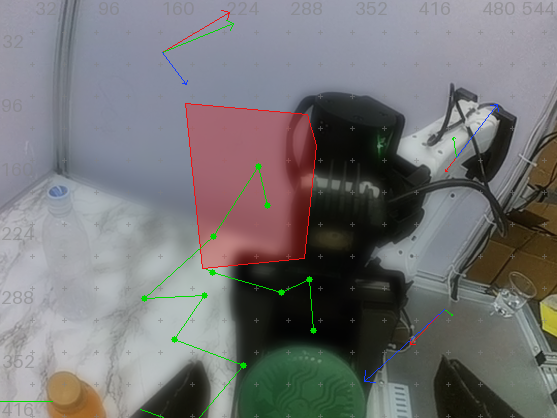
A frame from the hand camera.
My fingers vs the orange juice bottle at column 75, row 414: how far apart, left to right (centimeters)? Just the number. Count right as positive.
-24
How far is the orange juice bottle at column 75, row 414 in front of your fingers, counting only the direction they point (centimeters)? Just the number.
7
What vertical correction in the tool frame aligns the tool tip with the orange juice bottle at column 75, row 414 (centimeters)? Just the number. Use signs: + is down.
20
